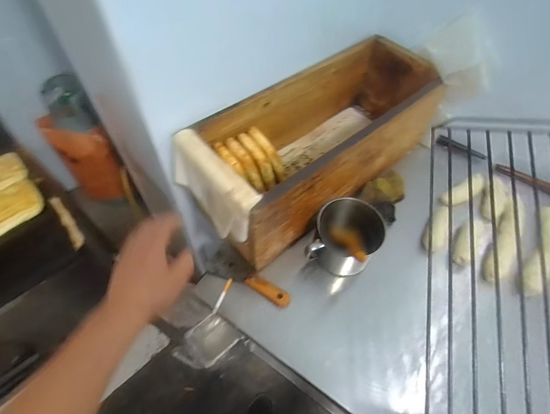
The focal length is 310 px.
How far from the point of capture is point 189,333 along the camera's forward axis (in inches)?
47.90

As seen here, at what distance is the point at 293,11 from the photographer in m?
1.047

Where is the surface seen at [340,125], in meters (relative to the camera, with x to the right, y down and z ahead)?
(0.199, -0.247, 0.928)

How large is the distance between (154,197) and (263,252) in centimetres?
72.6

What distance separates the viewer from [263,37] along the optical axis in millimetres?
1106

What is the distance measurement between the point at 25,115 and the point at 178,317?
1.294 meters

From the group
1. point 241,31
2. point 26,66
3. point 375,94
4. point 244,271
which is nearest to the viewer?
point 244,271

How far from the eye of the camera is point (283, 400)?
47.12 inches

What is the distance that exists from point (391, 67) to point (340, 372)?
771 millimetres

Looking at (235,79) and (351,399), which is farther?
(235,79)

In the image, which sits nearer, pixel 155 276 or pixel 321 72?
pixel 155 276

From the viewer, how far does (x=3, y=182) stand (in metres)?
0.623

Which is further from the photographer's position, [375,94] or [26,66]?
[26,66]

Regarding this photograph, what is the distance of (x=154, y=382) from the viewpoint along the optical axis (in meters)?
1.182

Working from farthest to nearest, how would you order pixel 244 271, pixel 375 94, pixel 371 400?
pixel 375 94 > pixel 244 271 > pixel 371 400

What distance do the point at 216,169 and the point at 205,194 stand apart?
7.5 centimetres

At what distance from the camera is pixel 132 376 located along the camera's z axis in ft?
3.650

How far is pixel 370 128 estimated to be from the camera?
2.047 feet

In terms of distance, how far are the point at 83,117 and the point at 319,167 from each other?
1.120m

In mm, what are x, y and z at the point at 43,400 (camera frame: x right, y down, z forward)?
(-196, 163, 259)

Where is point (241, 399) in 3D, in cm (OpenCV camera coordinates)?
(-13.3, 75.8, 120.9)

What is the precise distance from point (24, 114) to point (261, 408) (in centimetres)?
173.0

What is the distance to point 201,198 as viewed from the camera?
611mm
